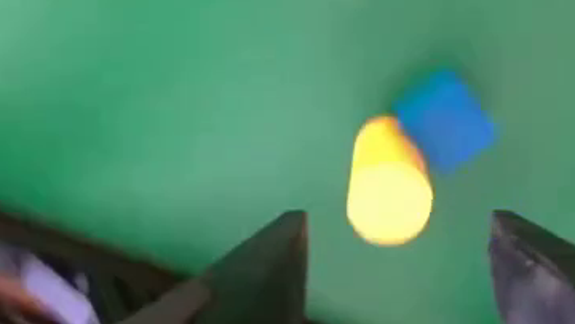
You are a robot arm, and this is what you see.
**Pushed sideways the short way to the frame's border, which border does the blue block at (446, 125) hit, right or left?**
right

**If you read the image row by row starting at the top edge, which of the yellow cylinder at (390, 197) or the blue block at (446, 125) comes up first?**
the blue block

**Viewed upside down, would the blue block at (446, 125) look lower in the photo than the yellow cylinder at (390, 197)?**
yes

